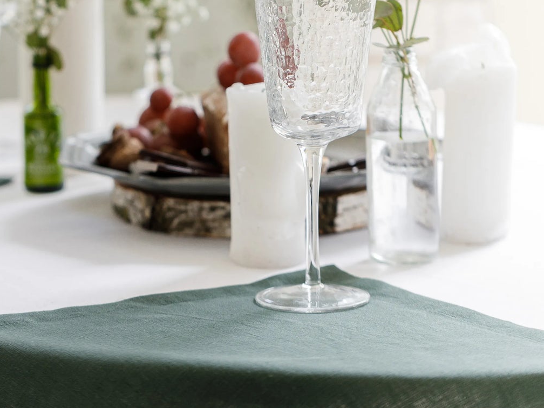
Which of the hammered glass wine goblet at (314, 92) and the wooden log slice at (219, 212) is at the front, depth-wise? the hammered glass wine goblet
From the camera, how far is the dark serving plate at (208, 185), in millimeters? 1196 millimetres
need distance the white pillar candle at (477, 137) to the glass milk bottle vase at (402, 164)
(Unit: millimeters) 71 millimetres
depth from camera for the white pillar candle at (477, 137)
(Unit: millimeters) 1173 millimetres
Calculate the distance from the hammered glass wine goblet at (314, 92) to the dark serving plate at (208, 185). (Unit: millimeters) 213 millimetres
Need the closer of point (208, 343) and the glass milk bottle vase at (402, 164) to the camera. point (208, 343)
